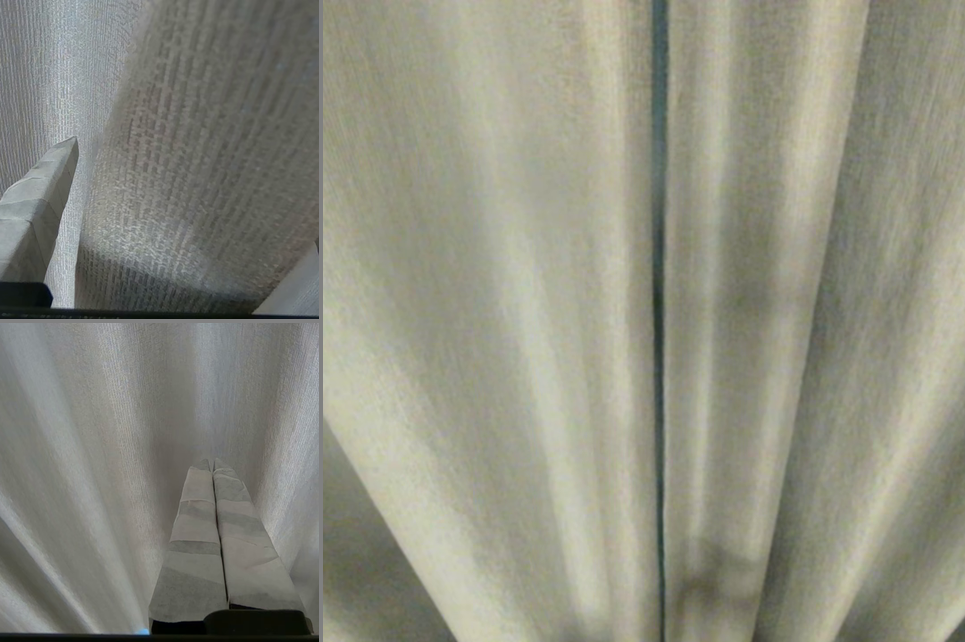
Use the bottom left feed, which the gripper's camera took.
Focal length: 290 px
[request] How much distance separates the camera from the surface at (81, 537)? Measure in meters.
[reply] Roughly 0.547m
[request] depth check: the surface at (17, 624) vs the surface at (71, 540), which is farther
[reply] The surface at (17, 624)
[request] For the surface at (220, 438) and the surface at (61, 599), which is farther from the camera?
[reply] The surface at (61, 599)
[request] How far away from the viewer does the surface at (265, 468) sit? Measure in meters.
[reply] Roughly 0.406m
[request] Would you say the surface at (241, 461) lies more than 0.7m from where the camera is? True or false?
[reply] False
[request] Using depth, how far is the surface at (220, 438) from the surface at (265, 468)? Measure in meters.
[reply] Roughly 0.083m
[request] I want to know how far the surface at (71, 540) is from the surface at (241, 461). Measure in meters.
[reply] Roughly 0.349m
